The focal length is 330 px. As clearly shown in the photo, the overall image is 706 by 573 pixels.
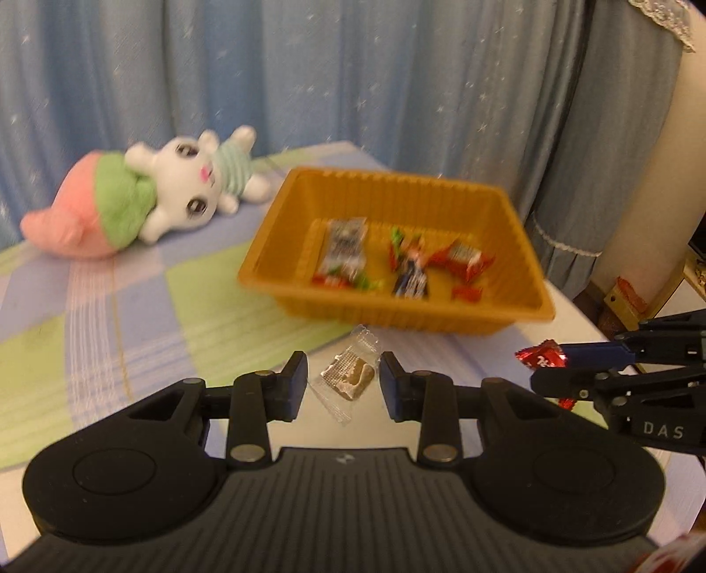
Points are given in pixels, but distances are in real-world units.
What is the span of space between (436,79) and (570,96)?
633mm

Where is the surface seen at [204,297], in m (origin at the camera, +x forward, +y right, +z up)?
(0.328, -0.148, -0.019)

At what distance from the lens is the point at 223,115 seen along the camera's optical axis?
585 millimetres

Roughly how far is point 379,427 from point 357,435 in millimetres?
19

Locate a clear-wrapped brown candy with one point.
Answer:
[351, 380]

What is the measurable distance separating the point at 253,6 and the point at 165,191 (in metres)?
0.411

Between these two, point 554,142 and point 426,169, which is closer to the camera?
point 426,169

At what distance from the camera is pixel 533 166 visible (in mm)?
1062

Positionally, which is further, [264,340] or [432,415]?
[264,340]

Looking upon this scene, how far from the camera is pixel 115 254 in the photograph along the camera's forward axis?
1.211 ft

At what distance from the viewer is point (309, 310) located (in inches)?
11.64

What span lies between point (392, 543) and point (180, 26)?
24.85 inches

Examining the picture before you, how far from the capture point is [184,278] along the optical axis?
0.344 meters

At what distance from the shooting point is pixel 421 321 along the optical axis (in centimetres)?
28.9

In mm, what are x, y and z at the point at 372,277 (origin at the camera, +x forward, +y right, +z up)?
(354, 30, 2)

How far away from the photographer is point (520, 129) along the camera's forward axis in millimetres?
957

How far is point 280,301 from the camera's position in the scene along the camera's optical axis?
0.952 feet

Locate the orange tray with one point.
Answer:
(441, 315)
